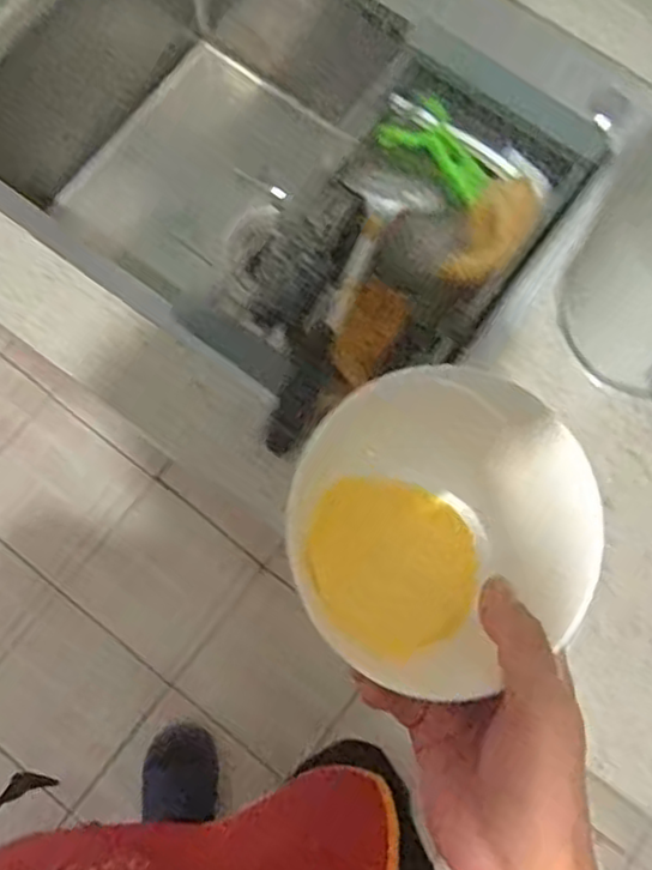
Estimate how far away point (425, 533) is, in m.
0.34
